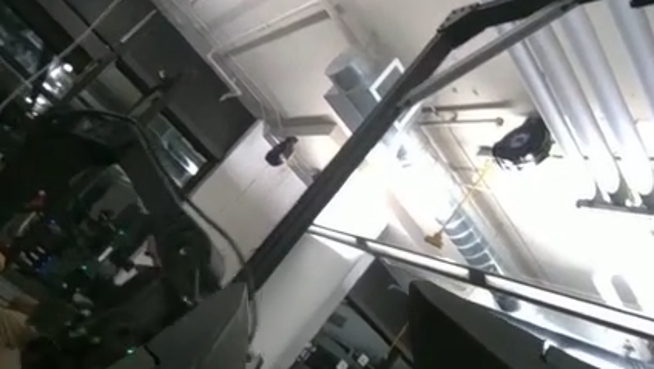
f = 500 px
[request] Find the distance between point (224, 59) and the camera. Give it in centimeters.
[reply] 497.9
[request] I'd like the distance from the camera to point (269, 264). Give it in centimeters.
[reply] 78.7
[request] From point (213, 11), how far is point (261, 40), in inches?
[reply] 22.2
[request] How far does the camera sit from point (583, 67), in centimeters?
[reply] 209.2
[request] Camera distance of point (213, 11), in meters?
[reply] 4.464
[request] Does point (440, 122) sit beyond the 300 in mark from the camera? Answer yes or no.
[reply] no
